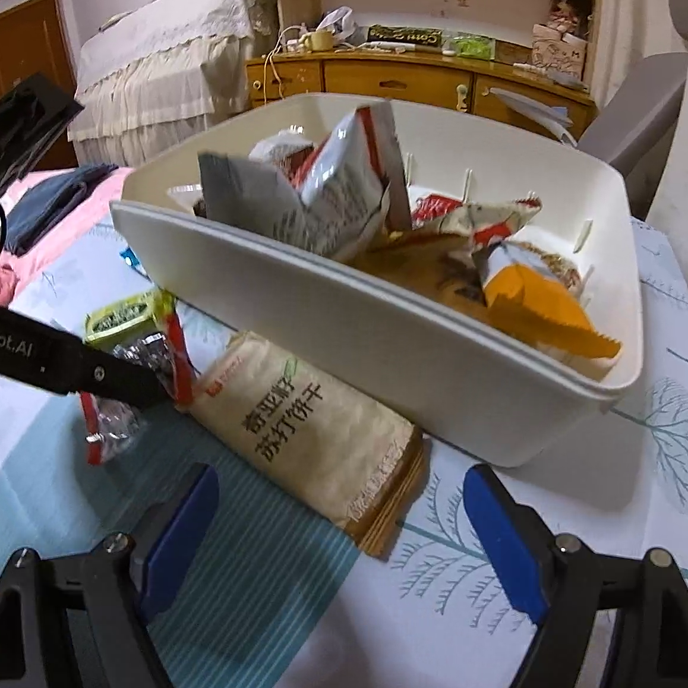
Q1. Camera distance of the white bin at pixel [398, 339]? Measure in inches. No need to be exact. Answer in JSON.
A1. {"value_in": 5}

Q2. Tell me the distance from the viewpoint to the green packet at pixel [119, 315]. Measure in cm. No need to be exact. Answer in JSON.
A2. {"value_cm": 21}

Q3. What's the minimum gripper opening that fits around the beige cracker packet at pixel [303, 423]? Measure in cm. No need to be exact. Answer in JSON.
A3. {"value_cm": 6}

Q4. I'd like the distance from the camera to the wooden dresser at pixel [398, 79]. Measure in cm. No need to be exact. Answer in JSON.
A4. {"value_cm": 83}

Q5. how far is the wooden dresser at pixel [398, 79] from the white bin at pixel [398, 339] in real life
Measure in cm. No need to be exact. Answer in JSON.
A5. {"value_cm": 112}

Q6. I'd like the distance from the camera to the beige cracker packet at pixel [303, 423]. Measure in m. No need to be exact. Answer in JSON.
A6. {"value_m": 0.17}

